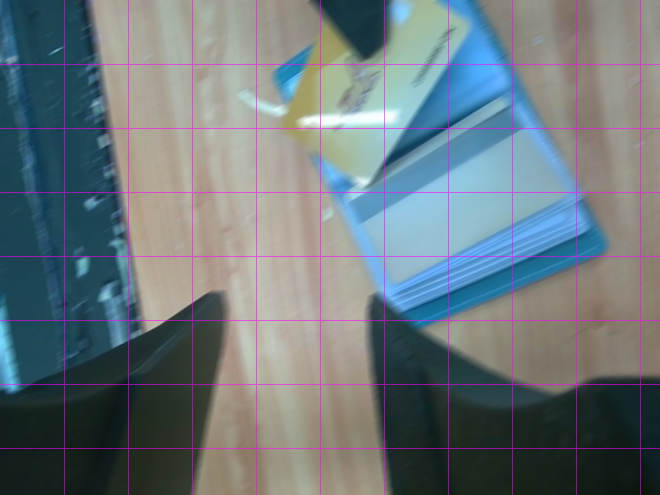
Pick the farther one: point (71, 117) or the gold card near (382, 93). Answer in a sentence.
I think point (71, 117).
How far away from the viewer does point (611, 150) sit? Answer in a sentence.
The camera is 20.5 cm from point (611, 150).
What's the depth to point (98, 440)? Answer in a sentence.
It's roughly 6.1 cm from the lens.
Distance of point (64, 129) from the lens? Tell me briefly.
Approximately 29.0 cm.
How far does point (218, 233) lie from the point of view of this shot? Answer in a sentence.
It's roughly 26.5 cm from the lens.
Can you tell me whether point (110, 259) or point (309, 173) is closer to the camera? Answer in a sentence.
I'd say point (309, 173).
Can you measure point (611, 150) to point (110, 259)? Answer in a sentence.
I'd say 29.1 cm.
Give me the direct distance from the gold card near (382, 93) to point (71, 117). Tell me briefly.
Somewhere around 21.9 cm.
